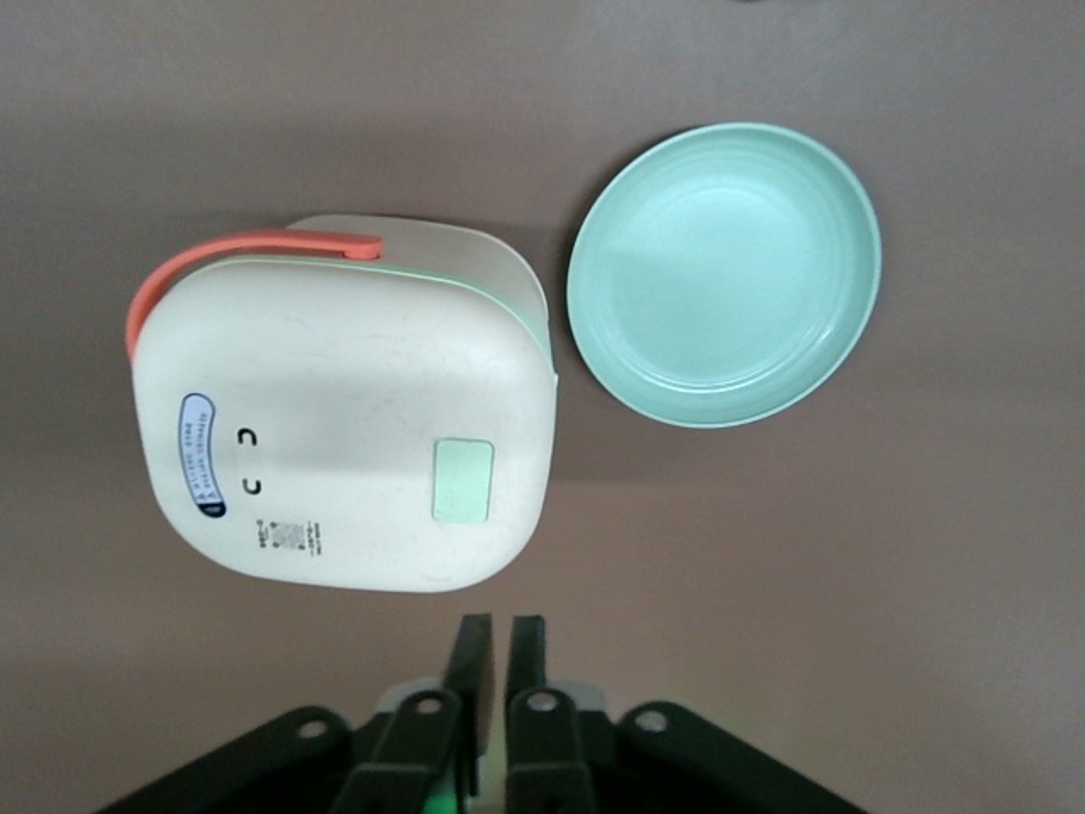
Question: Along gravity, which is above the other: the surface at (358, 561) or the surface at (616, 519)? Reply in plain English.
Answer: The surface at (358, 561) is higher.

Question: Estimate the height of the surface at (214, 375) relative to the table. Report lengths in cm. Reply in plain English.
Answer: It's 18.5 cm up.

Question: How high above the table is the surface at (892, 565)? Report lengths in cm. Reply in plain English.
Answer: It's 0.0 cm up.

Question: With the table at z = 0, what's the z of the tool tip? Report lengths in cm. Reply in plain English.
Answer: The drop is 31.8 cm.

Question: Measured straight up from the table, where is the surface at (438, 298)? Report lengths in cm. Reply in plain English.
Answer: It's 16.9 cm up.

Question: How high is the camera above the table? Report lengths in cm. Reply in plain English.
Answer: The camera is at 43.4 cm.

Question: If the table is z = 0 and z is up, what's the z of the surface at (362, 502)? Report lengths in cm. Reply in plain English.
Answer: Its height is 18.7 cm.

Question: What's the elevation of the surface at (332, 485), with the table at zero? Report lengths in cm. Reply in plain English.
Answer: Its height is 18.6 cm.

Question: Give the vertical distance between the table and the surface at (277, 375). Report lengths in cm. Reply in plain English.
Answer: It's 18.5 cm up.

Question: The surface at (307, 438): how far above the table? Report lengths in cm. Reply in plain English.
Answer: Its height is 18.6 cm.

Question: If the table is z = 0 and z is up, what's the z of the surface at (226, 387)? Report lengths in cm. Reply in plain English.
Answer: It's 18.5 cm up.

